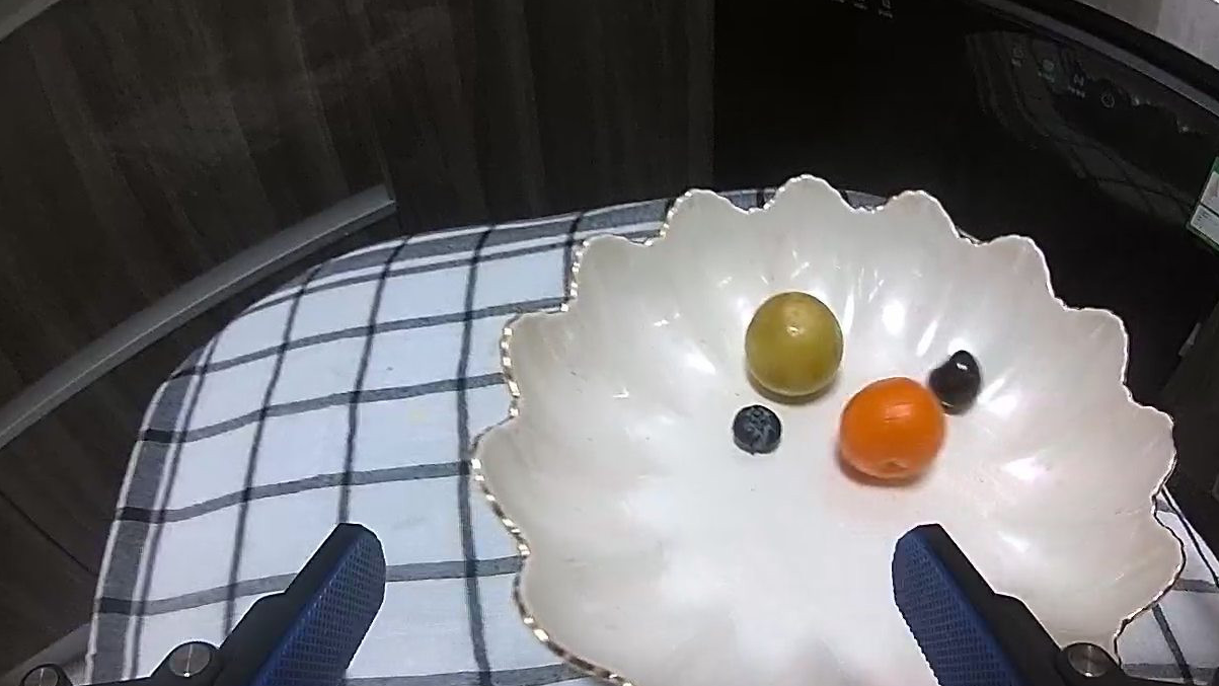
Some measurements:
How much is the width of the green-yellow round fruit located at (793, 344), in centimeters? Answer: 4.7 centimeters
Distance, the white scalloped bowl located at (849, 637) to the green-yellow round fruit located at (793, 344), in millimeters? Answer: 132 millimeters
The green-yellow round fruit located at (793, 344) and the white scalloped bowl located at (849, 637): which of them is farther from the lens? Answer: The green-yellow round fruit
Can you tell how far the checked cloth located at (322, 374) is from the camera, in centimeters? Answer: 33.4 centimeters
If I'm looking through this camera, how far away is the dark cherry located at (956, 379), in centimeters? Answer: 27.8 centimeters
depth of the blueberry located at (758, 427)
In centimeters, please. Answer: 27.4 centimeters
